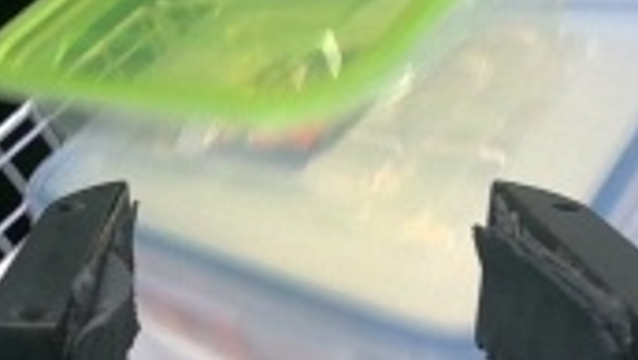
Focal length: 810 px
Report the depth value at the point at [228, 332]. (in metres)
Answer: 0.234 metres.
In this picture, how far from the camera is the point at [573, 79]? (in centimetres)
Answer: 20.3 centimetres.
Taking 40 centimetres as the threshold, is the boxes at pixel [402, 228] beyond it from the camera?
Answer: No.
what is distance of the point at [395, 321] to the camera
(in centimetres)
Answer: 16.4 centimetres.
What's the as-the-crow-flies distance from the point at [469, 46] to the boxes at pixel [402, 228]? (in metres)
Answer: 0.069 metres.
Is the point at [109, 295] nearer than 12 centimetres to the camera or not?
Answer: Yes.
